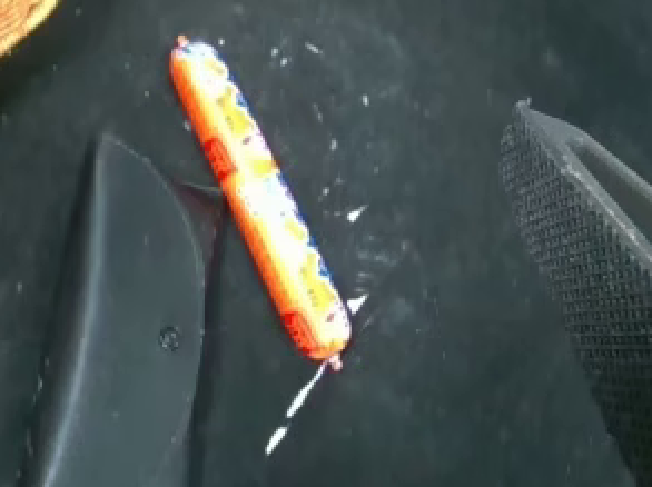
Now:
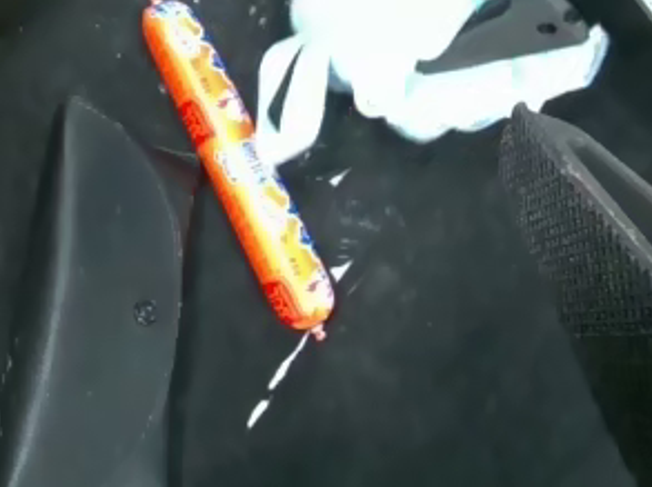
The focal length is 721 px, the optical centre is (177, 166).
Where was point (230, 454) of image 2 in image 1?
[249, 479]
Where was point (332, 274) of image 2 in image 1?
[349, 306]
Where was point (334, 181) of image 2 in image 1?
[352, 216]
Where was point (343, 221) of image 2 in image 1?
[360, 255]
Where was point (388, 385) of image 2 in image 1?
[403, 416]
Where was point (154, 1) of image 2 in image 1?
[181, 42]
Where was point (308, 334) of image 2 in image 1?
[325, 364]
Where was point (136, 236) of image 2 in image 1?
[162, 266]
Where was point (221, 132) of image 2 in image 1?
[243, 168]
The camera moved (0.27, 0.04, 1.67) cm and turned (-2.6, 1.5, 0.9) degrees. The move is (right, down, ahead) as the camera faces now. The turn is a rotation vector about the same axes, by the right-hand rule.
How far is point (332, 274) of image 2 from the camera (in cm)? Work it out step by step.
In image 1: (349, 306)
Lens distortion: small
With the camera's turn undone = (349, 306) rotated by (2.6, -1.5, -0.9) degrees = (330, 269)
Parallax in y = 269 - 274 = -5 px, too small to triangulate
Estimated depth ≈ 33.1 cm
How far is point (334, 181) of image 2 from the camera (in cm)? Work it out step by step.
In image 1: (352, 216)
Lens distortion: small
With the camera's turn undone = (352, 216) rotated by (2.6, -1.5, -0.9) degrees = (332, 180)
Parallax in x = 332 - 334 = -2 px, too small to triangulate
Estimated depth ≈ 34.8 cm
